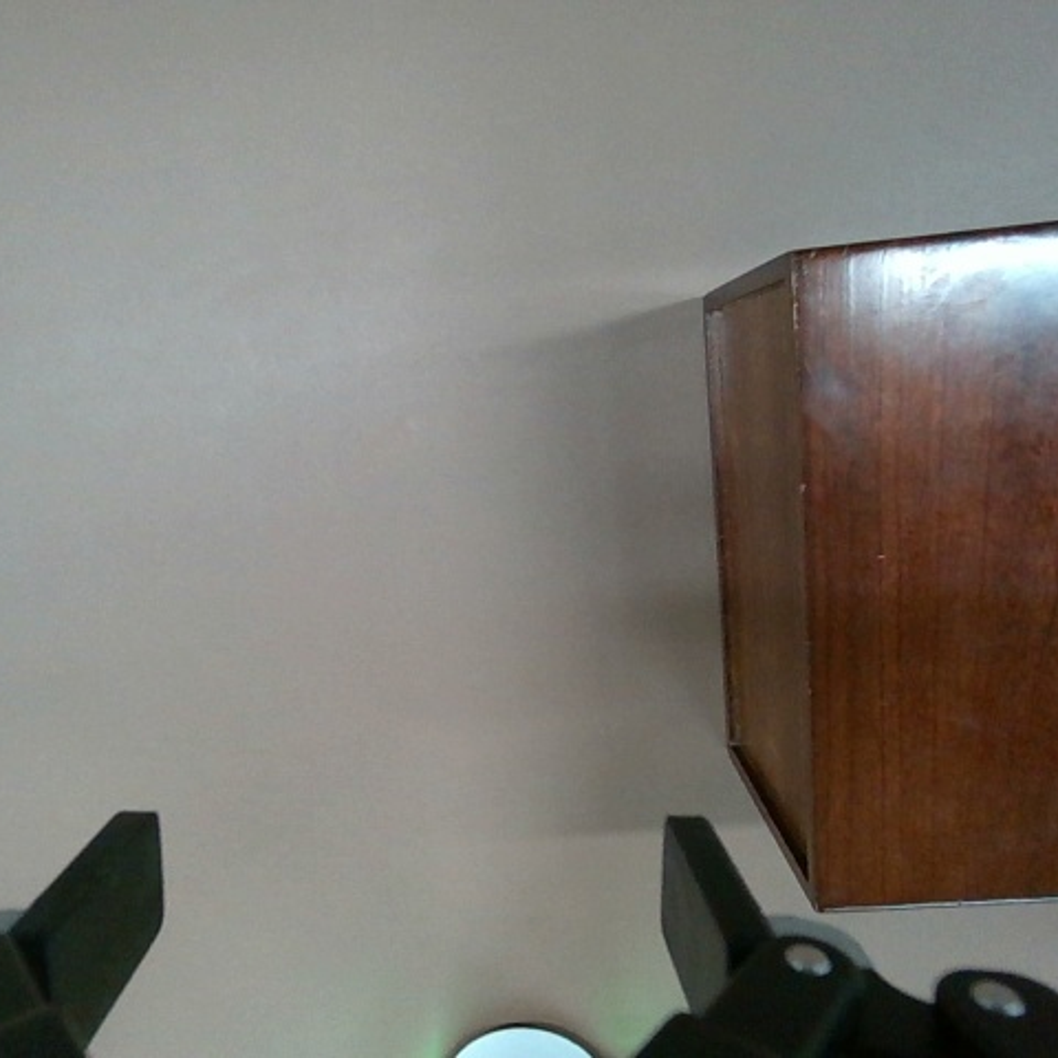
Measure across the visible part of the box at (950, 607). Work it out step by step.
Physical span: about 33.6 cm
Edges: (931, 239), (966, 899)
Apparent span = sqrt((966 - 931)^2 + (899 - 239)^2) = 661 px
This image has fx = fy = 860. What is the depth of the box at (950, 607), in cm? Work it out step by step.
Depth = focal length * physical span / apparent span = 860 * 33.6 / 661 = 43.7 cm
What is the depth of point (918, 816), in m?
0.44
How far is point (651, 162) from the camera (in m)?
0.59
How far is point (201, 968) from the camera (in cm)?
72.2
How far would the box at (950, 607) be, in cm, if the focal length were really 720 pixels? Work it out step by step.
Depth = focal length * physical span / apparent span = 720 * 33.6 / 661 = 36.6 cm
